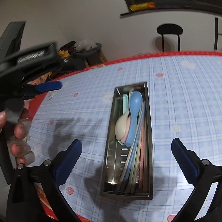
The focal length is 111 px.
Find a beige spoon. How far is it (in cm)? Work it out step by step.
Location: (120, 126)
Edges: (117, 140), (123, 114)
Span in the image = √((123 - 117)² + (140 - 114)²) = 27 px
Physical span ≈ 6.4 cm
Distance = focal length × physical span / span in the image = 111 × 6.4 / 27 = 26.3 cm
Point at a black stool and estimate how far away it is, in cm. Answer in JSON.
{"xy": [169, 30], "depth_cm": 75.9}
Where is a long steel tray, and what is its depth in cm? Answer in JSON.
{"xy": [110, 142], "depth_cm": 23.3}
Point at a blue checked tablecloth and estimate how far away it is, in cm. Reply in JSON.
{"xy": [198, 105], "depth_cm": 25.3}
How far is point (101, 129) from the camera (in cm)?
30.2
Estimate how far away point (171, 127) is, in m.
0.244
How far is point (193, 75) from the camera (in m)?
0.321
